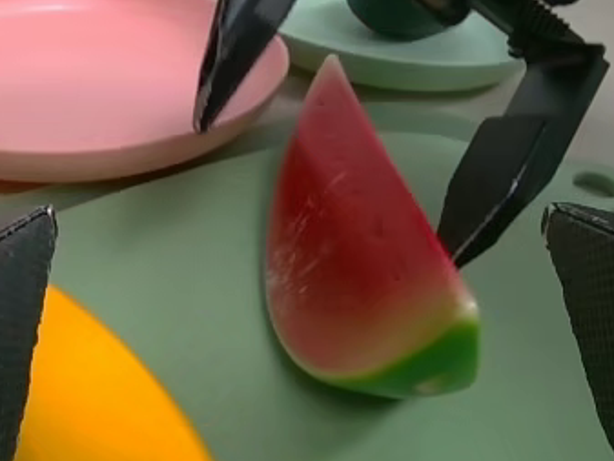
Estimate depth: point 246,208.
It's roughly 0.259 metres from the lens.
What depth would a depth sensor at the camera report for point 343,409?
Looks like 0.194 metres.
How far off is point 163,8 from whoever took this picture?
Around 0.373 metres.
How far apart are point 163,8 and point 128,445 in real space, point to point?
Somewhere around 0.289 metres.
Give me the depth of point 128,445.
Looks like 0.136 metres.
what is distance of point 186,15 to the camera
Close to 0.368 metres.
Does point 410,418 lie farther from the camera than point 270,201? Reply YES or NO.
NO.
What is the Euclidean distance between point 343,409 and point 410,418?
~0.018 metres
